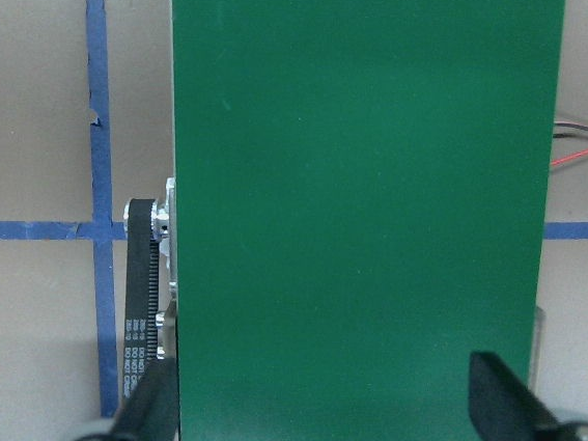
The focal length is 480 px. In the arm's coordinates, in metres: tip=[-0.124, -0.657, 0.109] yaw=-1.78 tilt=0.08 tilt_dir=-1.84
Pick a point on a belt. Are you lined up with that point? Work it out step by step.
Belt: pixel (365, 150)
Spot straight below the gripper: (305, 321)
Error right in the image ≈ 0.025 m
Error up in the image ≈ 0.070 m
Image right, in the arm's axes = (cos(yaw), sin(yaw)) = (cos(-1.78), sin(-1.78)) = (-0.208, -0.978)
Image up, in the arm's axes = (-sin(yaw), cos(yaw)) = (0.978, -0.208)
Move = error right * image right + error up * image up = 0.025 * (-0.208, -0.978) + 0.070 * (0.978, -0.208) = (0.063, -0.039) m
New position = tip + move = (-0.124, -0.657) + (0.063, -0.039) = (-0.061, -0.696) m
Distance to move = sqrt(0.063^2 + (-0.039)^2) = 0.074 m
Lined up (within 0.02 m)? 0.074 >= 0.02, so no
